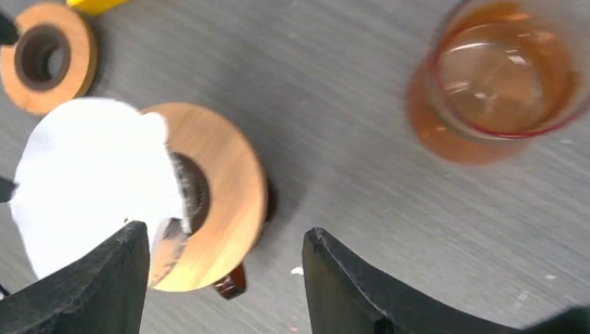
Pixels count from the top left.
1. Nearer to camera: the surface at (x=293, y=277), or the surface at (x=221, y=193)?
surface at (x=221, y=193)
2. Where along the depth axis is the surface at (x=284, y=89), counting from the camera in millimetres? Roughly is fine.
375
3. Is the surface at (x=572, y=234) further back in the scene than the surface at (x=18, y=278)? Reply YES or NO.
NO
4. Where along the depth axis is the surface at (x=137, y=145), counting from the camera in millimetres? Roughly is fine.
207
